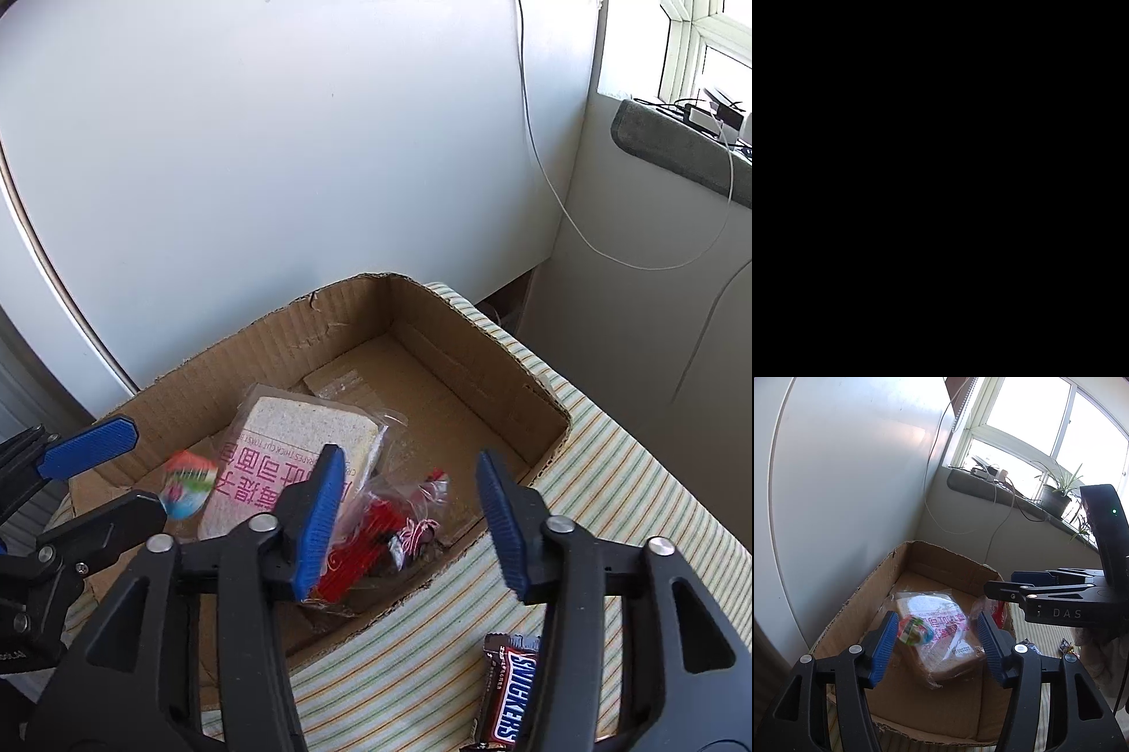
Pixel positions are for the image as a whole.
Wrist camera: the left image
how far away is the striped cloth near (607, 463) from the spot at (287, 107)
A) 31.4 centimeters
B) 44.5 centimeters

A)

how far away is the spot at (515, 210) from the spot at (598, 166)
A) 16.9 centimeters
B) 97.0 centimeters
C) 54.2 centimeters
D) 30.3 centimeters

A)

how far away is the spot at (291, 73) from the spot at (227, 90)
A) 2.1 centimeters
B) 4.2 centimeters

B)

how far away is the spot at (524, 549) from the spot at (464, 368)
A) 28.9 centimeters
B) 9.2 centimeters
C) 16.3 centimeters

C)

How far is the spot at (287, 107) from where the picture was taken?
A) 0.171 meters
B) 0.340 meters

A)

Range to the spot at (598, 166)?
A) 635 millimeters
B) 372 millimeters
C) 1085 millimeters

B)

